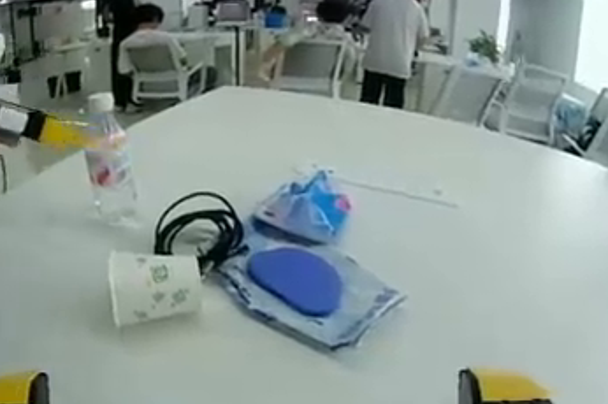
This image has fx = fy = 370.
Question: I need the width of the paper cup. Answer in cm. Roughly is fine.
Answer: ~6 cm

